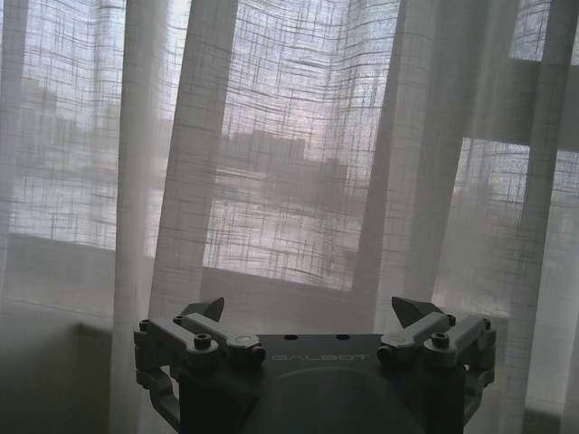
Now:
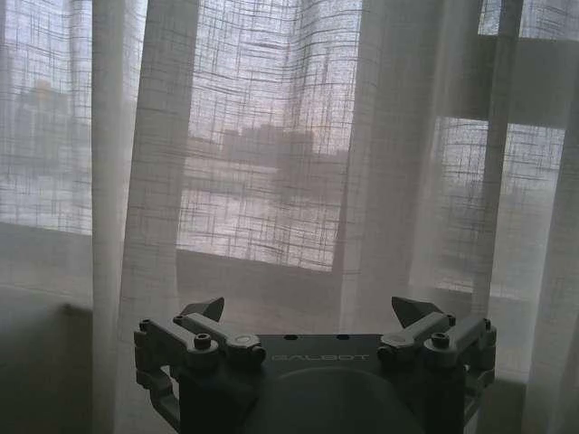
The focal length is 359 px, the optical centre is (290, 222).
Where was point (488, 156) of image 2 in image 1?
[536, 186]
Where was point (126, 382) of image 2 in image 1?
[151, 413]
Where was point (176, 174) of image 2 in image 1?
[212, 194]
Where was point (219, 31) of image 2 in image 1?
[260, 47]
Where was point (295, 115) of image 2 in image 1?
[338, 137]
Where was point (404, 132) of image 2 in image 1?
[444, 157]
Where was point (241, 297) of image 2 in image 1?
[273, 324]
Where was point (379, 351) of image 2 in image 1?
on the gripper
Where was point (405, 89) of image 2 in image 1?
[446, 113]
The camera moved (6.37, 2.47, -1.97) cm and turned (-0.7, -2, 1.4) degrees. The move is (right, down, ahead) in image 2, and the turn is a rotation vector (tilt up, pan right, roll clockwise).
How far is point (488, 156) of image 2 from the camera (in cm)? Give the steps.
Match in image 1: (536, 186)
Lens distortion: small
Without the rotation = (536, 186) rotated by (0.7, 2, -1.4) degrees = (554, 174)
Shift in x = 554 - 488 = 66 px
Pixels from centre = 554 - 290 = 264 px
Depth = (focal length * move right - pixels from centre * move ahead) / shift = (359 * 6.37 - 264 * (-1.97)) / 66 = (2286.83 - (-520.08)) / 66 = 2806.91 / 66 = 42.5 cm
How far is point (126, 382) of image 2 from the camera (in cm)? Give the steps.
Match in image 1: (151, 413)
Lens distortion: small
Without the rotation = (151, 413) rotated by (0.7, 2, -1.4) degrees = (171, 408)
Shift in x = 171 - 126 = 45 px
Pixels from centre = 171 - 290 = -119 px
Depth = (focal length * move right - pixels from centre * move ahead) / shift = (359 * 6.37 - (-119) * (-1.97)) / 45 = (2286.83 - 234.43) / 45 = 2052.4 / 45 = 45.6 cm
